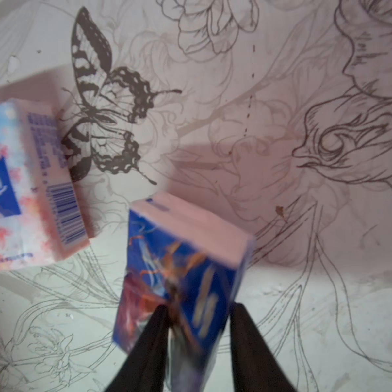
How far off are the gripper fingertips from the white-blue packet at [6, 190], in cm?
The gap is 10.4 cm.
